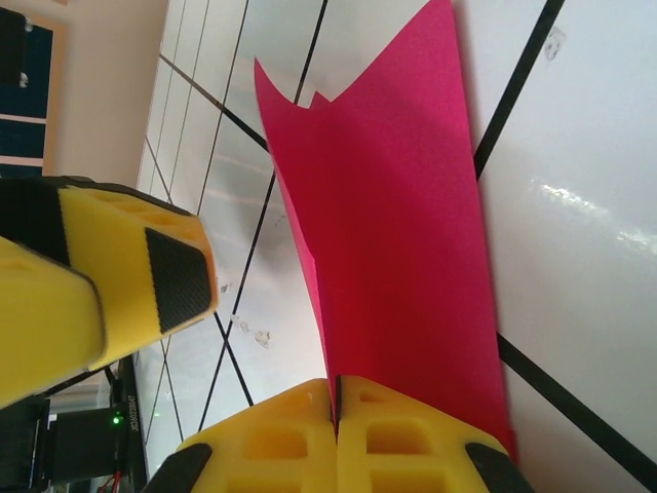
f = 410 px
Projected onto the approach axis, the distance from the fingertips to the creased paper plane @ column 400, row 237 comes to 0.026 m.
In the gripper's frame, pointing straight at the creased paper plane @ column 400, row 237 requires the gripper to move up.
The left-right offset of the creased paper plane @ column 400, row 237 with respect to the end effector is 0.016 m right.
